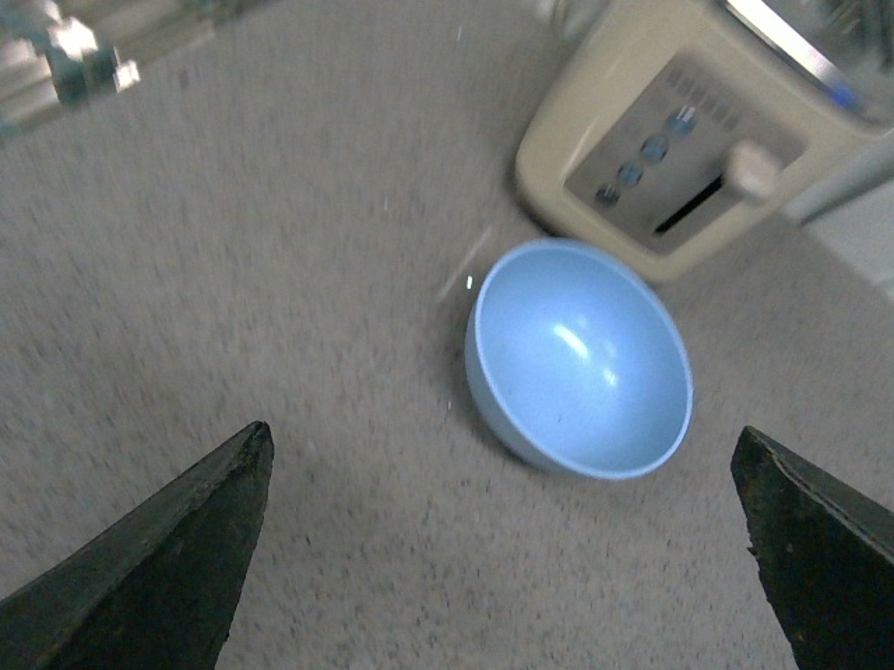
100 mm forward along the gripper axis — would that still leave it short of the blue bowl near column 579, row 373?
yes

Looking at the image, is the blue bowl situated on the gripper's left or right?
right

